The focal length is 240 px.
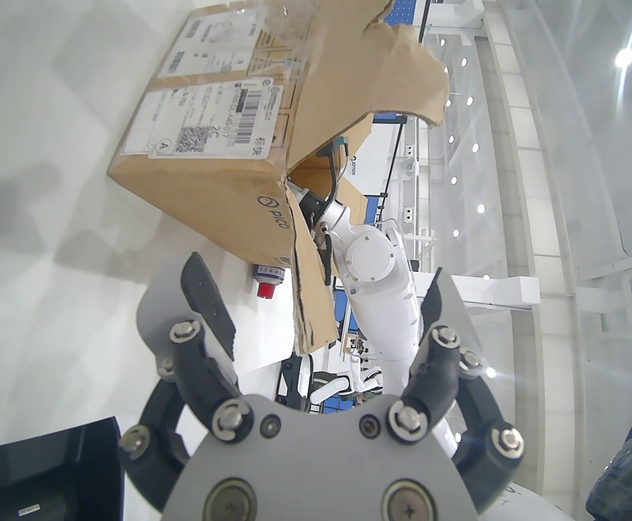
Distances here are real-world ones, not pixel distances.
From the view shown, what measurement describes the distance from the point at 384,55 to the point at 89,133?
9.05 inches

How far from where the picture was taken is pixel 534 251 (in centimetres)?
452.1

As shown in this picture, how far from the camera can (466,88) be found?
6076mm

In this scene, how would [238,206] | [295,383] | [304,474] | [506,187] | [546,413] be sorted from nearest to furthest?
[304,474], [238,206], [295,383], [546,413], [506,187]

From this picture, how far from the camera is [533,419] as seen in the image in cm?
415.0

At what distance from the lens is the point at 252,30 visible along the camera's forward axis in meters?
0.23

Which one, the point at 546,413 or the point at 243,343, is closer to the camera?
the point at 243,343

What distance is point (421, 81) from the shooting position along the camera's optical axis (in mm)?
116

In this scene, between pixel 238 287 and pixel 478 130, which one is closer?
pixel 238 287

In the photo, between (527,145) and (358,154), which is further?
(527,145)

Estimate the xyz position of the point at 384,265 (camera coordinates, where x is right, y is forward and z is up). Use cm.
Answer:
(8.9, 33.8, -0.7)

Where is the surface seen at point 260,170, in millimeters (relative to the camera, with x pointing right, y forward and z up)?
(-46, 172, 67)

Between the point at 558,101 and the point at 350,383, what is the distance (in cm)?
655.6

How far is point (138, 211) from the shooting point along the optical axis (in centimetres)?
23.0

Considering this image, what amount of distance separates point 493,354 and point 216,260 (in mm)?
6491

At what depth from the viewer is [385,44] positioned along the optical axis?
0.12 metres

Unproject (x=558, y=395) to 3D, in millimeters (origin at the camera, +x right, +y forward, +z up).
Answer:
(4294, 3916, -2479)

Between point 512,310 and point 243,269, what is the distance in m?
6.44

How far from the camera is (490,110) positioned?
18.566 feet

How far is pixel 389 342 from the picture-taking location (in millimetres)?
363

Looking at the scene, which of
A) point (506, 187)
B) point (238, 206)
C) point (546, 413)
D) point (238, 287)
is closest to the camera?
point (238, 206)

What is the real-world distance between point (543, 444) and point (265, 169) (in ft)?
20.90

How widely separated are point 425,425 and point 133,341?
0.29 m
